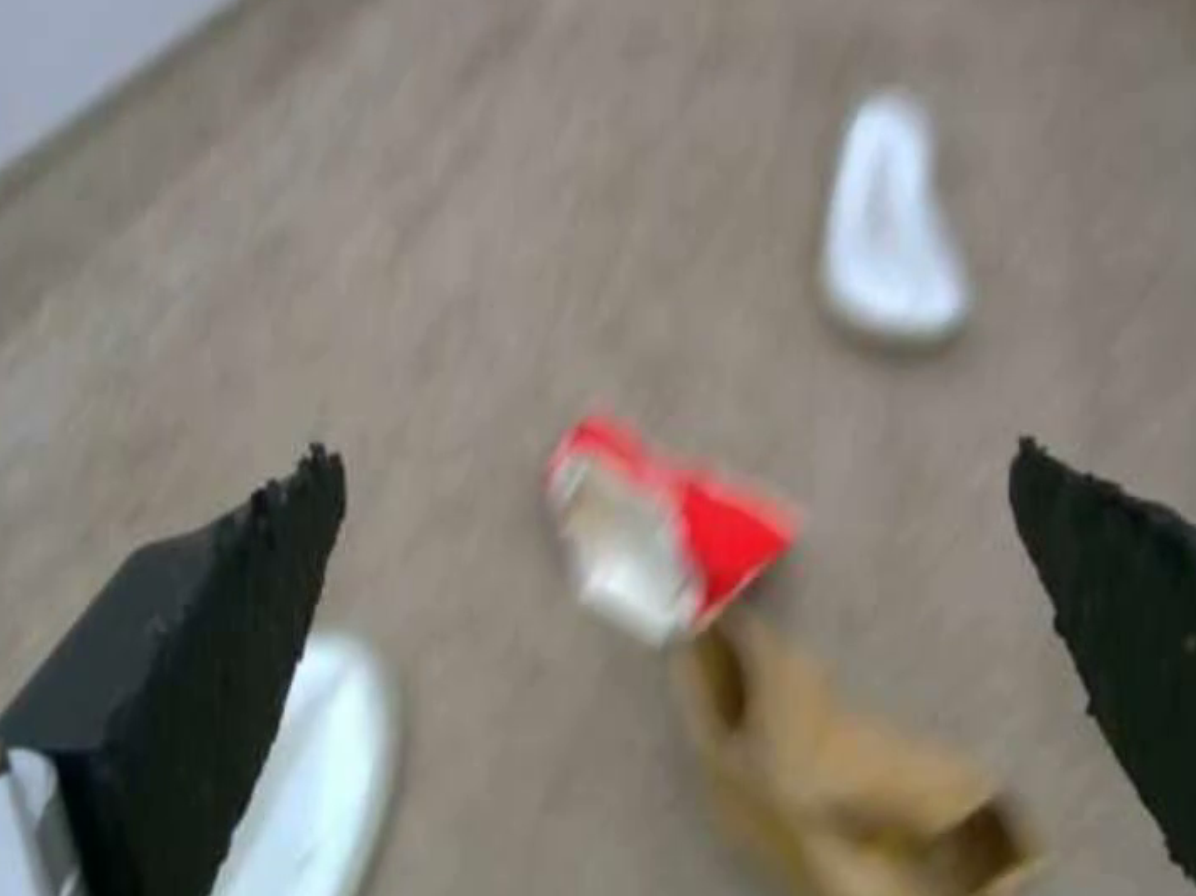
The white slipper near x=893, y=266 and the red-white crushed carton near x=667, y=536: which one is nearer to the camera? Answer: the red-white crushed carton
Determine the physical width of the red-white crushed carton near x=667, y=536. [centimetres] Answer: 12.7 centimetres
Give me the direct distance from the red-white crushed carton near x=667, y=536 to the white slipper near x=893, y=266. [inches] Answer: 11.9 inches
